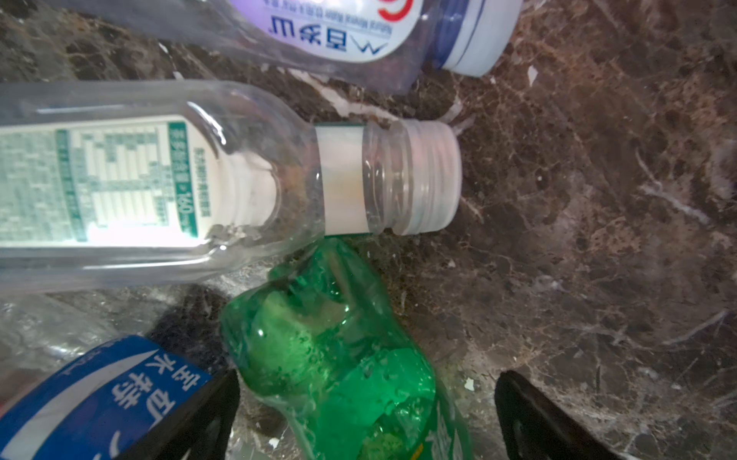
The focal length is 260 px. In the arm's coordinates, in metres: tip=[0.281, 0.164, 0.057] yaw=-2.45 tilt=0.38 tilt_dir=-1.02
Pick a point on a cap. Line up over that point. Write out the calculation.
Cap: at (489, 18)
Spot straight below the gripper: (362, 385)
Offset right in the picture: about 0.041 m
Offset up in the picture: about 0.119 m
Picture right, in the arm's axes = (cos(yaw), sin(yaw)) = (cos(-2.45), sin(-2.45)) = (-0.770, -0.638)
Picture up, in the arm's axes = (-sin(yaw), cos(yaw)) = (0.638, -0.770)
Move = offset right * picture right + offset up * picture up = 0.041 * (-0.770, -0.638) + 0.119 * (0.638, -0.770) = (0.044, -0.118) m
Goal = tip + move = (0.281, 0.164) + (0.044, -0.118) = (0.325, 0.046) m
Distance to move = sqrt(0.044^2 + (-0.118)^2) = 0.126 m
Already lined up (within 0.02 m)? 0.126 >= 0.02, so no
